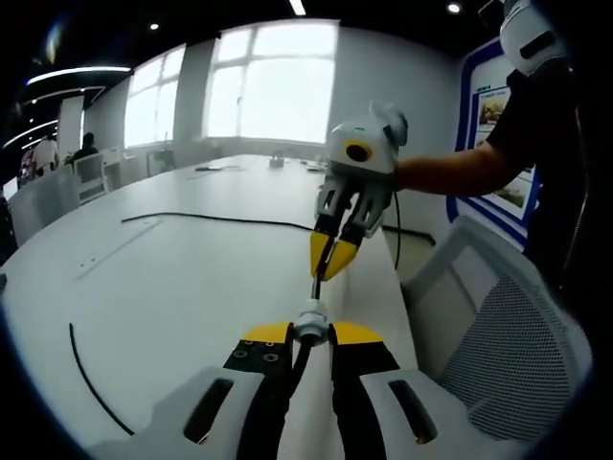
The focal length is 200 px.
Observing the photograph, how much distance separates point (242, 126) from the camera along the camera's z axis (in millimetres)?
2335

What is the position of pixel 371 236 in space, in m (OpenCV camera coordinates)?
(0.067, 0.005, 0.216)

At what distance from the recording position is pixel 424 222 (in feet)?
7.841

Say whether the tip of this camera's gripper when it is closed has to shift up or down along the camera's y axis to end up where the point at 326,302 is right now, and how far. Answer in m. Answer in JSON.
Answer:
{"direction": "down", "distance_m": 0.045}

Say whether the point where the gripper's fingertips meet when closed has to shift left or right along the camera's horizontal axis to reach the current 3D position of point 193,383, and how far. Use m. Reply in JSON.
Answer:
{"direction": "left", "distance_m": 0.043}

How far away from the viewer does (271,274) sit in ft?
1.066

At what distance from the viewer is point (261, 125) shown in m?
2.296

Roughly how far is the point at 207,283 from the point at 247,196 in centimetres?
44.0

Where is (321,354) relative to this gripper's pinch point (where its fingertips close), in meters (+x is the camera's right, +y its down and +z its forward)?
(0.009, 0.083, 0.088)

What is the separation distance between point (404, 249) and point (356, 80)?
208.3cm

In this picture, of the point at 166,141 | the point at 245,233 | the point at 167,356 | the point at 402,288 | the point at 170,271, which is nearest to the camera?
the point at 167,356

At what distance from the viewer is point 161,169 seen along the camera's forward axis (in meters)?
2.408

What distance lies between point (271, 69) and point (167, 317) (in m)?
2.819

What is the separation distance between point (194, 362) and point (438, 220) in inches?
109.57

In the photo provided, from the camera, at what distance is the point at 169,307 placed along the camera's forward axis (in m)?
0.218

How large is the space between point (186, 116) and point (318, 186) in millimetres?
2864

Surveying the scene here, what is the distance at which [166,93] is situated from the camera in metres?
2.215

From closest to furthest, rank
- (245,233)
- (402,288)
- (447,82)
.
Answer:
(402,288) < (245,233) < (447,82)

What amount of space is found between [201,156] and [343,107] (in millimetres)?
2095

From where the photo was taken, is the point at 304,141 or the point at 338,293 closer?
the point at 338,293

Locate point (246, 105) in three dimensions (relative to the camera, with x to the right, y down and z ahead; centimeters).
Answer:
(-83.7, -165.5, 221.3)

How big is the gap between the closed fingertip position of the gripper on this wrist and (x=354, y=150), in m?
0.165

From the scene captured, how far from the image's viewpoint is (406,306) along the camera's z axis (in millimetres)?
316

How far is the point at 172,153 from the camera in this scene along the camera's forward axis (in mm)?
2357

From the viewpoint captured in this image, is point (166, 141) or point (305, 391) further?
point (166, 141)

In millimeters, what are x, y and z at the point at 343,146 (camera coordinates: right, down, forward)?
(34, -87, 192)

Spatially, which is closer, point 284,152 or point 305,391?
point 305,391
